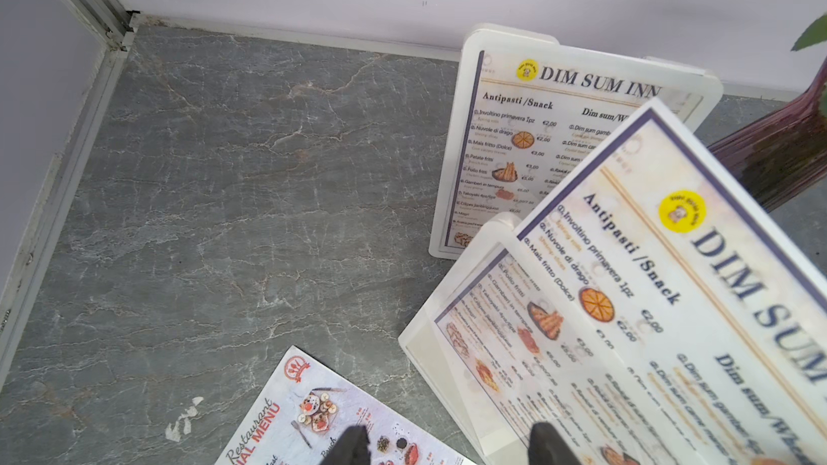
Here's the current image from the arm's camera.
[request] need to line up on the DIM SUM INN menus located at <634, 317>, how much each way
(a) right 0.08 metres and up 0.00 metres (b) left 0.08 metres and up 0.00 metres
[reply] a
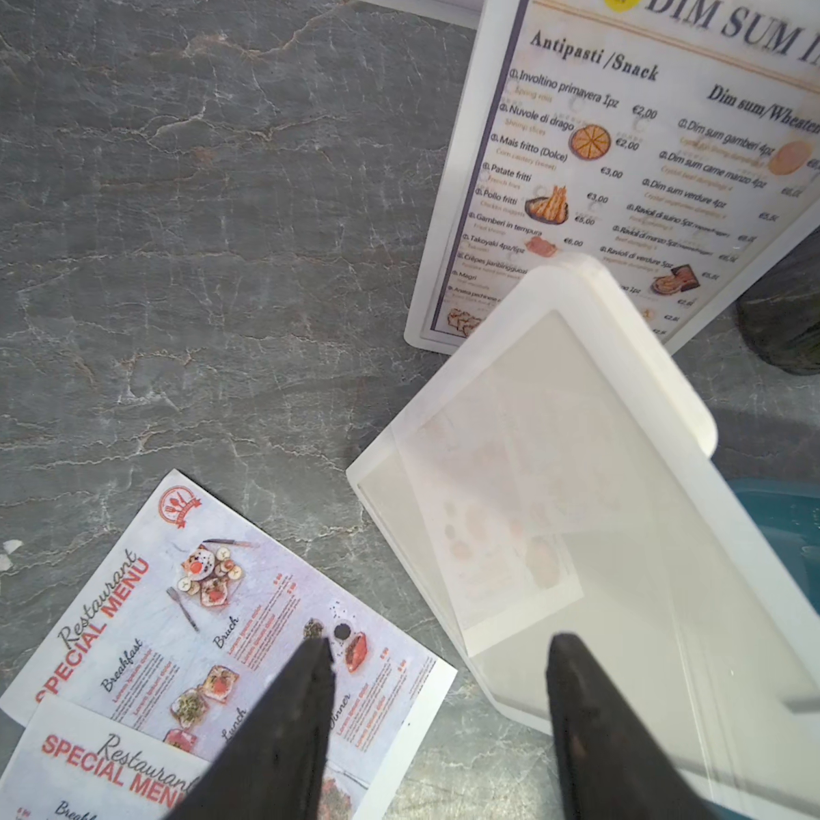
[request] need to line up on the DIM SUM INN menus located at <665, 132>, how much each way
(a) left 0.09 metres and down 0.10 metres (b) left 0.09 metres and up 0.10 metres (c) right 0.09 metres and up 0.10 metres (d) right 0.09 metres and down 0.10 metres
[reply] c
